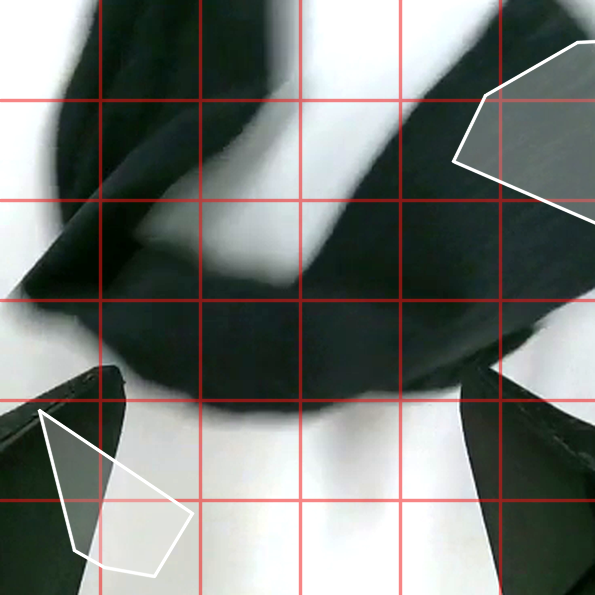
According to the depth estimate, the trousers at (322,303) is 0.236 m from the camera.
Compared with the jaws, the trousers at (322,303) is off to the right.
